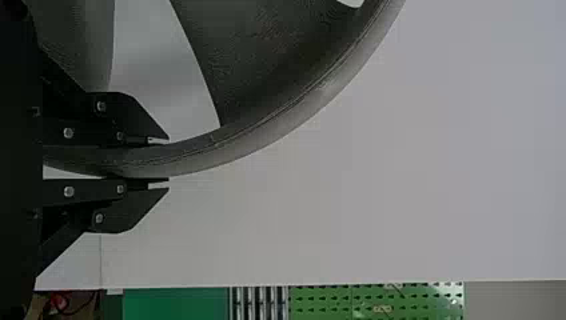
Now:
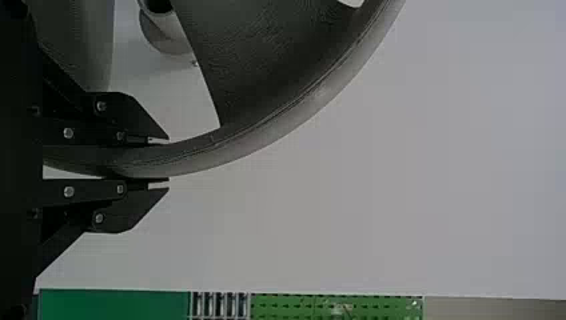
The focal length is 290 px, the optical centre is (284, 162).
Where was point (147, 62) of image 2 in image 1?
hidden
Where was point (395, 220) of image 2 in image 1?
[457, 206]
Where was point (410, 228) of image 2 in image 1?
[472, 214]
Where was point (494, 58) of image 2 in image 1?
[544, 41]
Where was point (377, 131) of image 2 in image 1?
[432, 121]
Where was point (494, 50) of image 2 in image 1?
[544, 33]
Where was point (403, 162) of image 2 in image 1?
[460, 149]
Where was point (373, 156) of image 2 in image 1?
[430, 145]
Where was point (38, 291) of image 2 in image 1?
[122, 291]
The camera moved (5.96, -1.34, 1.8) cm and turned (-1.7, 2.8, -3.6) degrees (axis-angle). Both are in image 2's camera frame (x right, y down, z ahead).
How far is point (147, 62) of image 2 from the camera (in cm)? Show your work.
Match in image 1: hidden, so can't triangulate
Estimated depth ≈ 33.3 cm
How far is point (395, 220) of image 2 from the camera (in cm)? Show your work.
Match in image 1: (457, 206)
Lens distortion: small
Without the rotation = (457, 206) rotated by (1.7, -2.8, 3.6) degrees = (435, 206)
Parallax in x = 435 - 395 = 40 px
Pixels from centre = 435 - 284 = 151 px
Depth = (focal length × move right - pixels from centre × move ahead) / parallax = (290 × 5.96 - 151 × 1.8) / 40 = (1728.4 - 271.8) / 40 = 1456.6 / 40 = 36.4 cm
